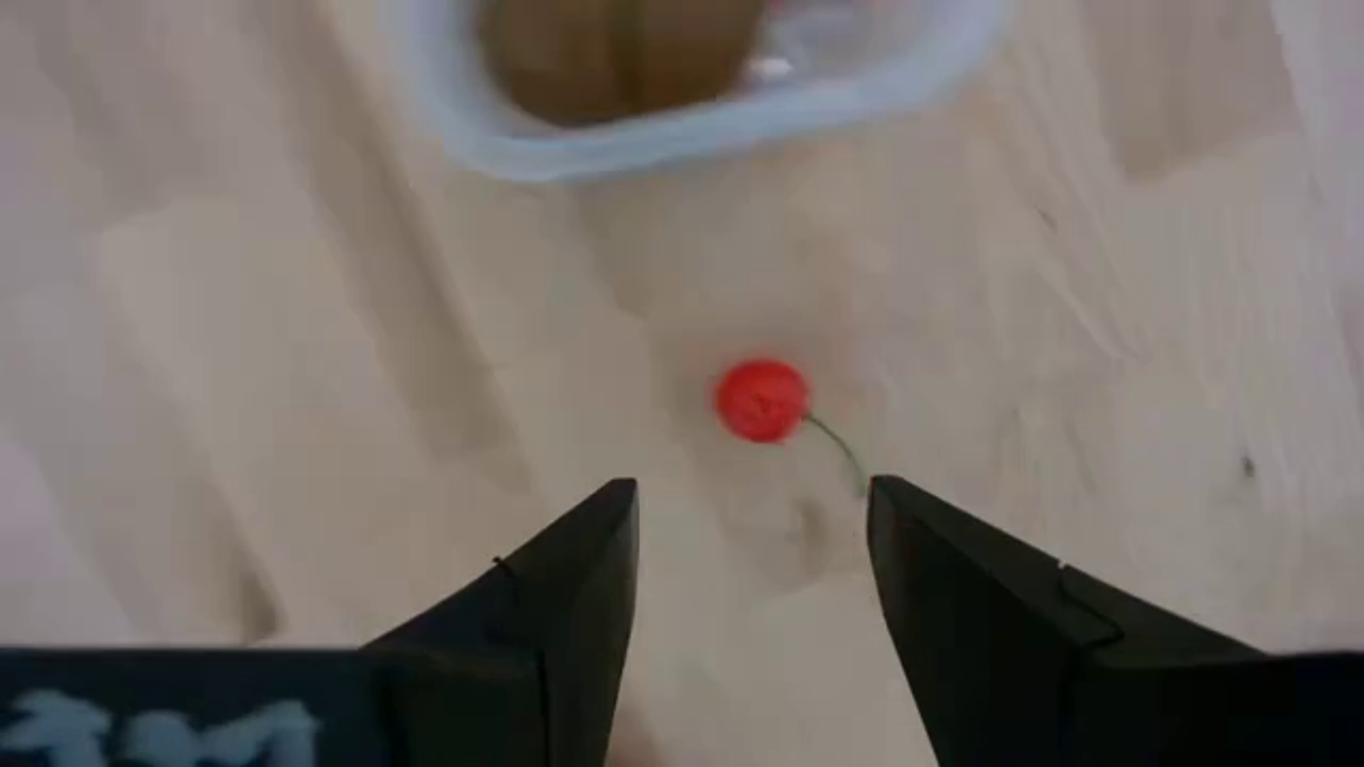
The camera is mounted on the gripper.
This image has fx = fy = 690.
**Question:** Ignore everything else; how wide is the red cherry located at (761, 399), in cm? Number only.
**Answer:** 3

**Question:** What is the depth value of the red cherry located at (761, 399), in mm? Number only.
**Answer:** 193

